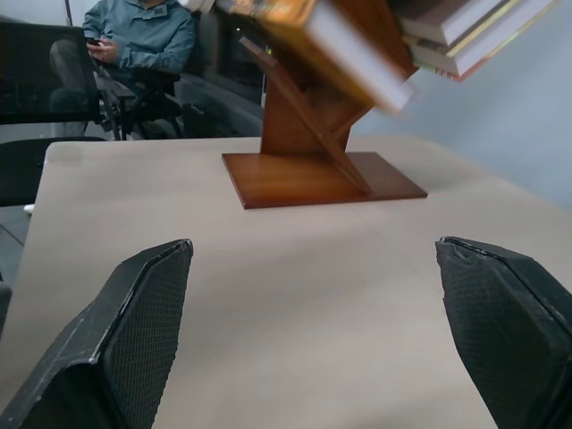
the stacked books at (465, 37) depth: 14 inches.
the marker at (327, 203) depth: No marker visible.
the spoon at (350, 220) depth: Not found.
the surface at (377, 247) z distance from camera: 16 inches.
